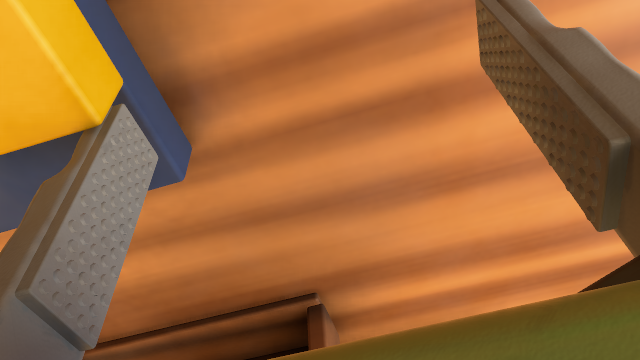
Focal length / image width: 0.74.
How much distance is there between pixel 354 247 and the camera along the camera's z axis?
0.785ft

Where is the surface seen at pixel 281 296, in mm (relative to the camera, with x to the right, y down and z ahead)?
(-21, 64, 261)

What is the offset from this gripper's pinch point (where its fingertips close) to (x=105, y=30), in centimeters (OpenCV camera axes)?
(-6.2, -1.8, 0.7)

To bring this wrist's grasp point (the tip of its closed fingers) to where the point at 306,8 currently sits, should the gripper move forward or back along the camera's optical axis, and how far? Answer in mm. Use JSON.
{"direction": "forward", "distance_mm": 19}

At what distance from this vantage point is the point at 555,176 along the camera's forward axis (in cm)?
21.7

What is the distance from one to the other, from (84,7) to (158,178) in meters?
0.062

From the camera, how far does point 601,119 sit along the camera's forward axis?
8.0cm

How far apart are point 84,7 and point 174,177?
0.063 m

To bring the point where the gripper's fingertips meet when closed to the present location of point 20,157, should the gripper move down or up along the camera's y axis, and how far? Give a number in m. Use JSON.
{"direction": "down", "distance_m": 0.021}

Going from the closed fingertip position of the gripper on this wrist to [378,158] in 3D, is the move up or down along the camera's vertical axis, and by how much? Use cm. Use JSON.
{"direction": "down", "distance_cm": 1.9}

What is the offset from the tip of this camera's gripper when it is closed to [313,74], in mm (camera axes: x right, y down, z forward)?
(3, -11, 35)

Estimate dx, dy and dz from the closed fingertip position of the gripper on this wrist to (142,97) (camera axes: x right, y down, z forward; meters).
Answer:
(-0.055, 0.001, 0.019)

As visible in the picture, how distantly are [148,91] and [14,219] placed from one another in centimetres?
7.6

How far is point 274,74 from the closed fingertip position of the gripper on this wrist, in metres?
0.037

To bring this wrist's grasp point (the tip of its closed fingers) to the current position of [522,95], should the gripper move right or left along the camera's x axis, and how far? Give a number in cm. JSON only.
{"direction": "right", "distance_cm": 5.3}

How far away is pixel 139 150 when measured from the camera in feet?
0.478

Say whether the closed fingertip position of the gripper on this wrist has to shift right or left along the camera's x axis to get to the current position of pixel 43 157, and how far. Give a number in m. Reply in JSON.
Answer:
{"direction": "left", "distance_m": 0.092}

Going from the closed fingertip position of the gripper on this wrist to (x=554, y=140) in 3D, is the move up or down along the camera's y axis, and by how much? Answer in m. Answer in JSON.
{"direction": "down", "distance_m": 0.020}

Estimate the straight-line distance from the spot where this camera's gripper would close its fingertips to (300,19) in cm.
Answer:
3.4

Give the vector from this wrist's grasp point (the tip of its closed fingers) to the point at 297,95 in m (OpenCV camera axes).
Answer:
(-0.003, -0.004, 0.040)
